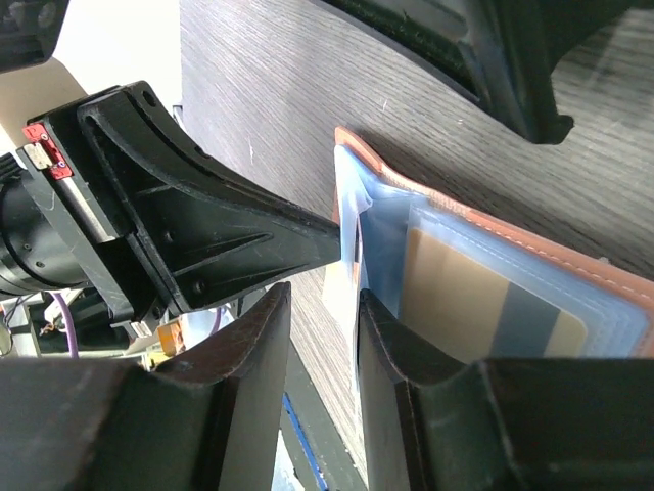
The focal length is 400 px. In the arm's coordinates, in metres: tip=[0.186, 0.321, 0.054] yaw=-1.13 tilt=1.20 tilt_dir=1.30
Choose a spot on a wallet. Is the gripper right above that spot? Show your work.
Wallet: pixel (596, 312)
Spot straight below the gripper: (408, 279)
Offset right in the image ≈ 0.081 m
Offset up in the image ≈ 0.016 m (measured in the arm's xy plane; from this camera angle, the point appears below the landing spot)
Image right, in the arm's axes = (cos(yaw), sin(yaw)) = (cos(-1.13), sin(-1.13)) = (0.427, -0.904)
Image up, in the arm's axes = (-sin(yaw), cos(yaw)) = (0.904, 0.427)
Move = offset right * image right + offset up * image up = 0.081 * (0.427, -0.904) + 0.016 * (0.904, 0.427) = (0.049, -0.066) m
Goal = tip + move = (0.186, 0.321) + (0.049, -0.066) = (0.235, 0.255) m
Length of the move = sqrt(0.049^2 + (-0.066)^2) = 0.082 m
Lined up (within 0.02 m)? 0.082 >= 0.02, so no
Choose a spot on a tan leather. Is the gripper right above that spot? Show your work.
Tan leather: pixel (635, 288)
Spot straight below the gripper: (408, 279)
Offset right in the image ≈ 0.085 m
Offset up in the image ≈ 0.023 m (measured in the arm's xy plane; from this camera angle, the point appears below the landing spot)
Image right, in the arm's axes = (cos(yaw), sin(yaw)) = (cos(-1.13), sin(-1.13)) = (0.427, -0.904)
Image up, in the arm's axes = (-sin(yaw), cos(yaw)) = (0.904, 0.427)
Move = offset right * image right + offset up * image up = 0.085 * (0.427, -0.904) + 0.023 * (0.904, 0.427) = (0.057, -0.067) m
Goal = tip + move = (0.186, 0.321) + (0.057, -0.067) = (0.243, 0.254) m
Length of the move = sqrt(0.057^2 + (-0.067)^2) = 0.088 m
Lined up (within 0.02 m)? 0.088 >= 0.02, so no
